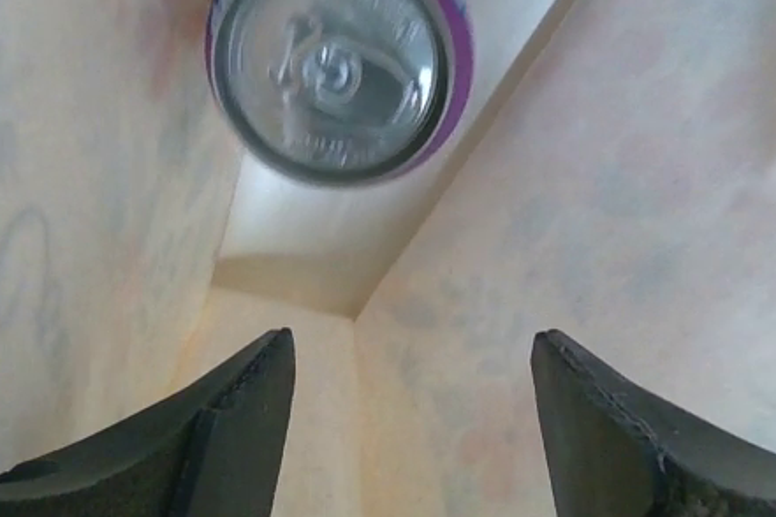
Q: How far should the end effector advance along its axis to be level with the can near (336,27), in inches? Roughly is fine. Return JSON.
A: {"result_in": 2}
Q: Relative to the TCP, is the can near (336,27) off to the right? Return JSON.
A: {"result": false}
